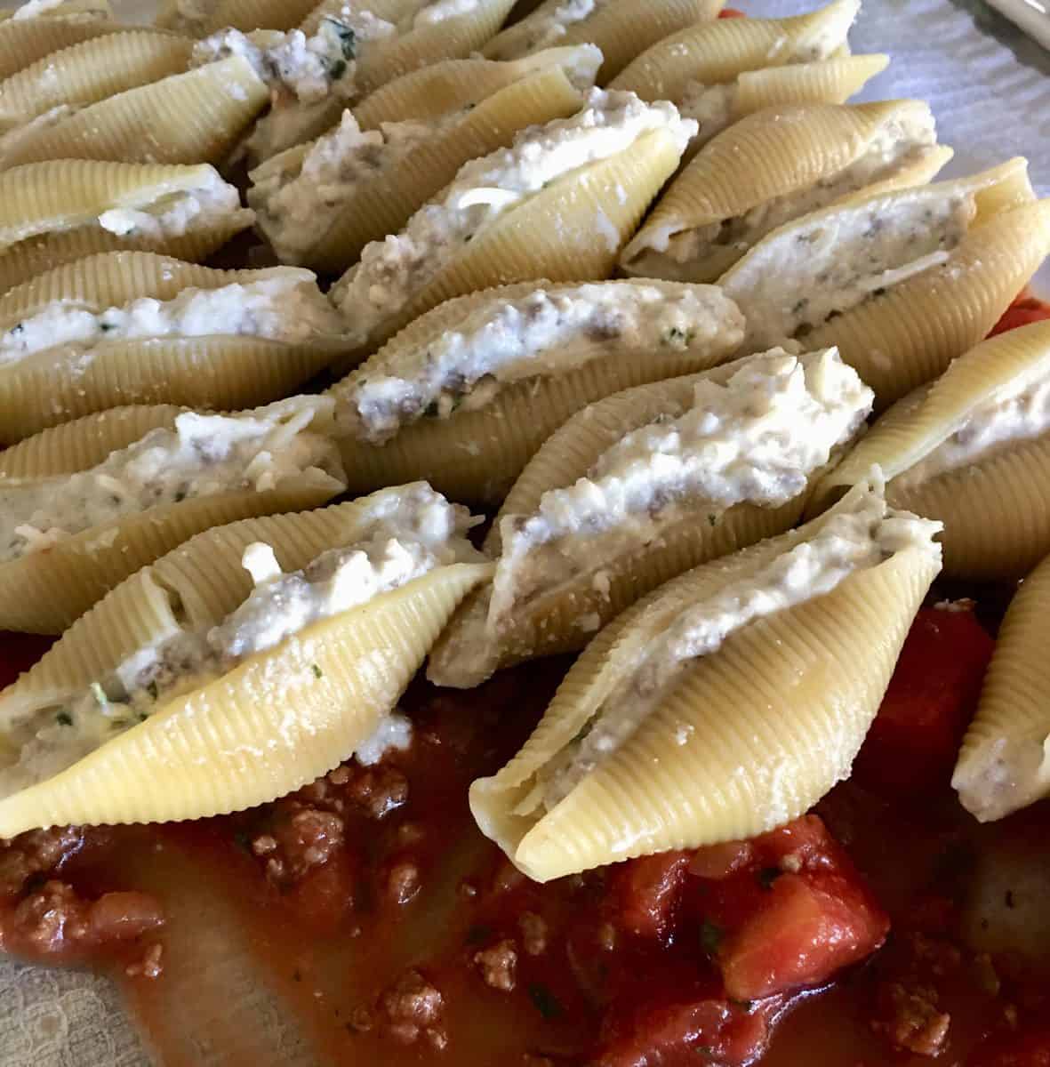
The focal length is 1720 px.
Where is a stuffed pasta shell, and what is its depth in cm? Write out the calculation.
Location: (717, 697)
Edges: (509, 854), (938, 527)
Apparent size = sqrt((938 - 509)^2 + (854 - 527)^2) = 539 px
Physical size ≈ 5.8 cm
Depth = focal length * physical size / apparent size = 1720 * 5.8 / 539 = 18.5 cm
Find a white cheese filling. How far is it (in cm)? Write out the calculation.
Location: (520, 348)
Edges: (337, 413), (702, 294)
Apparent size = sqrt((702 - 337)^2 + (413 - 294)^2) = 384 px
Physical size ≈ 4.8 cm
Depth = focal length * physical size / apparent size = 1720 * 4.8 / 384 = 21.5 cm
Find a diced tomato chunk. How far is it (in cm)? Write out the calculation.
Location: (925, 704)
Edges: (886, 791), (965, 610)
Apparent size = sqrt((965 - 886)^2 + (791 - 610)^2) = 197 px
Physical size ≈ 2.2 cm
Depth = focal length * physical size / apparent size = 1720 * 2.2 / 197 = 19.2 cm
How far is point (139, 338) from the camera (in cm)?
22.5
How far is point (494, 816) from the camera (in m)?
0.18
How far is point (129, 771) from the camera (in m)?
0.18
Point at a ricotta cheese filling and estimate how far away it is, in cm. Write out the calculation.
Location: (734, 613)
Edges: (539, 777), (897, 511)
Apparent size = sqrt((897 - 539)^2 + (777 - 511)^2) = 446 px
Physical size ≈ 4.8 cm
Depth = focal length * physical size / apparent size = 1720 * 4.8 / 446 = 18.5 cm
